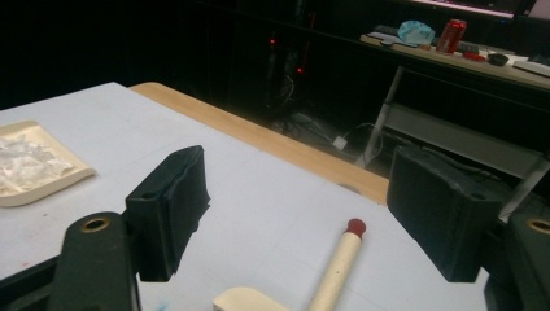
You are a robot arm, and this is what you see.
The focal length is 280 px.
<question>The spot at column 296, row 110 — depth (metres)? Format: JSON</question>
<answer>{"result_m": 2.096}</answer>
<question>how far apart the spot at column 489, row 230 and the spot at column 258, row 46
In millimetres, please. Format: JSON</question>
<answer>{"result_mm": 1518}</answer>
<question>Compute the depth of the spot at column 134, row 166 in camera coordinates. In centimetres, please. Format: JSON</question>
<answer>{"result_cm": 39.5}</answer>
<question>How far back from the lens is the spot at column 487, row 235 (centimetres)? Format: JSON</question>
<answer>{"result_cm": 6.8}</answer>
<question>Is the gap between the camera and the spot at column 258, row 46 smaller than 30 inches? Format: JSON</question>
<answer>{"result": false}</answer>
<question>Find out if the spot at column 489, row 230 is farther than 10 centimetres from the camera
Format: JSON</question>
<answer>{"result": false}</answer>
